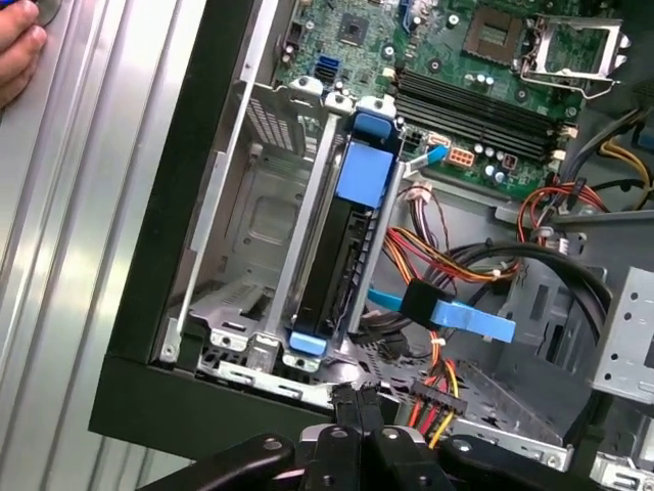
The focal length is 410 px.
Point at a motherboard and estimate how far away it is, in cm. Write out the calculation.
Position in the image: (444, 56)
Opposite edges: (289, 28), (581, 105)
Apparent span = sqrt((581 - 289)^2 + (105 - 28)^2) = 302 px
Actual span: about 24.7 cm
Depth = focal length * actual span / apparent span = 410 * 24.7 / 302 = 33.5 cm
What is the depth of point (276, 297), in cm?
19.3
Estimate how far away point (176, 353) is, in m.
0.179
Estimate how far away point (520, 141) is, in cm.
32.6
